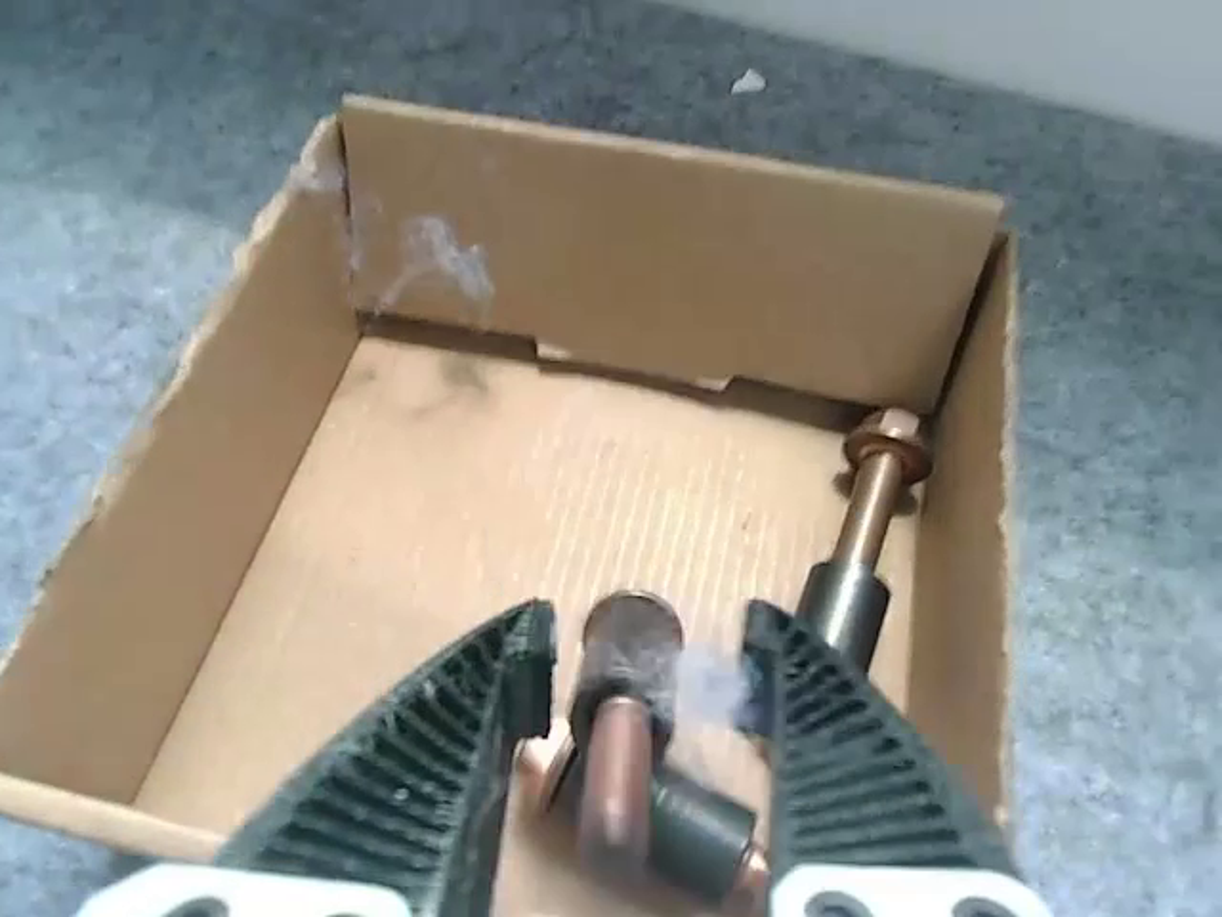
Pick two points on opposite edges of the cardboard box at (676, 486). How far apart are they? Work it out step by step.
Real size ≈ 15.8 cm
Edge pixels: (110, 474), (1005, 493)
Apparent size = √((1005 − 110)² + (493 − 474)²) = 895 px
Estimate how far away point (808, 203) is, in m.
0.183
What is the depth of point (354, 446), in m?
0.210
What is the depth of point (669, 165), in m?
0.184
